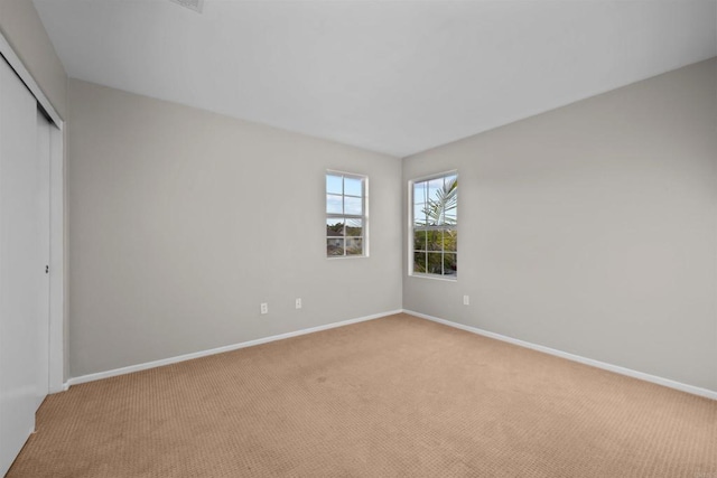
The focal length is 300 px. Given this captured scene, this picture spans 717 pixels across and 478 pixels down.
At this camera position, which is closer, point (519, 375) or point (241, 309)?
point (519, 375)

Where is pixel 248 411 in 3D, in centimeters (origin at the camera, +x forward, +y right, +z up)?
(210, -78, -121)

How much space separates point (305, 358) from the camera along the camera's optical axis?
3037 mm

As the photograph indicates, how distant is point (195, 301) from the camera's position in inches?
121

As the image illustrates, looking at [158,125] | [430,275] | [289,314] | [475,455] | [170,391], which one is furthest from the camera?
[430,275]

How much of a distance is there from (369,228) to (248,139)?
6.74 ft

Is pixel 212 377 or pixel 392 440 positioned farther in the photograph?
pixel 212 377

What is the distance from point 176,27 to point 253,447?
2669 mm

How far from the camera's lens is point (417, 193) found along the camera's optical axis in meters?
4.80

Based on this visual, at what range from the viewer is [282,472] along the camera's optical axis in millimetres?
1536

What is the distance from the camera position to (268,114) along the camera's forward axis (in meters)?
3.24

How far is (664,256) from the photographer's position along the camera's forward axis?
2.46m

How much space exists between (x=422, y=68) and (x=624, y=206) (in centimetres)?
217

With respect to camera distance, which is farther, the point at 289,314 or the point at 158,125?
the point at 289,314

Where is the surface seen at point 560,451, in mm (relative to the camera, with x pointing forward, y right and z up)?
(1685, 1143, -1203)

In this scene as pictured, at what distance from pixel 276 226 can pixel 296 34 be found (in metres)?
2.09

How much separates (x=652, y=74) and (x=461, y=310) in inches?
118

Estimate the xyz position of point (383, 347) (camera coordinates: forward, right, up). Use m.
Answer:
(3.33, 0.28, -1.21)

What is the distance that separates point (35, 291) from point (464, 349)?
363cm

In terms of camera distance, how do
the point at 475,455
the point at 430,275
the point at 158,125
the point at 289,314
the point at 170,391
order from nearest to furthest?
the point at 475,455
the point at 170,391
the point at 158,125
the point at 289,314
the point at 430,275

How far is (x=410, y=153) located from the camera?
471 cm

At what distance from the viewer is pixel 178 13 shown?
72.3 inches

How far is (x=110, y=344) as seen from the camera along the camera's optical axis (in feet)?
8.67
